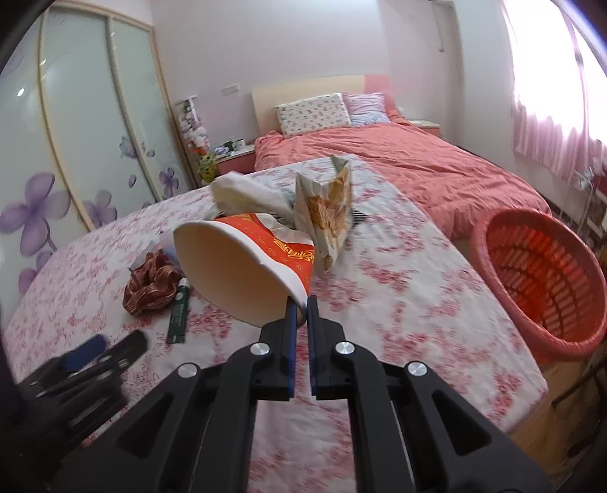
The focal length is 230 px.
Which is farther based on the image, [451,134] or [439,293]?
[451,134]

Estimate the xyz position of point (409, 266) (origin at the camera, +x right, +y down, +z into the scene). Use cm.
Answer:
(11.0, 1.9, 22.0)

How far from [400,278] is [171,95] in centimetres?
273.7

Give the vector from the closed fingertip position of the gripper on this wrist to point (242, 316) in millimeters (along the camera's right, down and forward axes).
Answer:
(-38, 5, 7)

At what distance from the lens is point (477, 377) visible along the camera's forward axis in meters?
0.12

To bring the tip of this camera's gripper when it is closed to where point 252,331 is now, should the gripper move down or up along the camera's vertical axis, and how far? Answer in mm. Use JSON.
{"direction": "down", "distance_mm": 37}

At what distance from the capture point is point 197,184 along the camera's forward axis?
2.41 metres

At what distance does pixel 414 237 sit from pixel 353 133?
1839mm

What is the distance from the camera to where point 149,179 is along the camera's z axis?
1523 mm

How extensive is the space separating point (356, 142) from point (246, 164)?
1036mm

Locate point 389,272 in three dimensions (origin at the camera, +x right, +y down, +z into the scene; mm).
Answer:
(86, 25, 220)

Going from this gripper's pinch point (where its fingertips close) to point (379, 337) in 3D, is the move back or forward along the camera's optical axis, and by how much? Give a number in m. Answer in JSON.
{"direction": "forward", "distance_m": 0.039}

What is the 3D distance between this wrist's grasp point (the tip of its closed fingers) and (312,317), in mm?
31

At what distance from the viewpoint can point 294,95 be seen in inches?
77.69

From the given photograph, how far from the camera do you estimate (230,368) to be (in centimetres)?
6.6

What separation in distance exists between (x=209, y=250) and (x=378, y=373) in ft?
0.36

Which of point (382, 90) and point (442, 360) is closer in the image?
point (442, 360)

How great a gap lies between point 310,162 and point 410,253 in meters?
0.36

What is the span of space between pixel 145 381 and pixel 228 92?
8.366 feet

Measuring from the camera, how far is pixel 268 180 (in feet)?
1.56

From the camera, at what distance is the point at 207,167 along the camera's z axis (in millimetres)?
2173

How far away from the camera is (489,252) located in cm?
30.8

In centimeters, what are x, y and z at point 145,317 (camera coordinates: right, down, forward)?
(-18.6, 8.2, 22.3)

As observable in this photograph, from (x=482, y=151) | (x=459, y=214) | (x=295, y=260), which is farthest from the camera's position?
(x=482, y=151)

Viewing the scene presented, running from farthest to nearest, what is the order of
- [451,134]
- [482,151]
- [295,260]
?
[451,134] > [482,151] > [295,260]

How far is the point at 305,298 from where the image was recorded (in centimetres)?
11.5

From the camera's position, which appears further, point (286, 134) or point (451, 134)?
point (451, 134)
